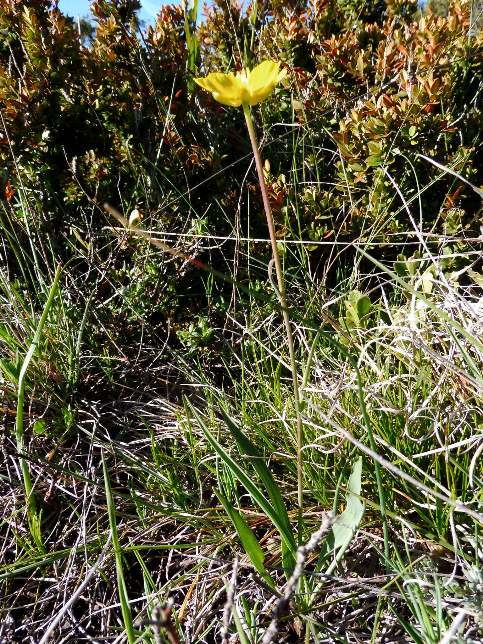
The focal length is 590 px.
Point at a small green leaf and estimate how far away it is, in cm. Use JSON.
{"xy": [246, 538], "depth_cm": 20.8}
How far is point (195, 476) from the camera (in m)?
0.300
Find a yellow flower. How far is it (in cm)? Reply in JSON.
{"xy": [244, 84], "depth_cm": 18.4}
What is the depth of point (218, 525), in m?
0.274
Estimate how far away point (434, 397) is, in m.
0.280
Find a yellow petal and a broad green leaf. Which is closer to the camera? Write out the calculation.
Yellow petal: pixel (223, 87), depth ≈ 18.4 cm
Broad green leaf: pixel (244, 480), depth ≈ 20.8 cm
Comparison: 18.4 < 20.8
Answer: yellow petal
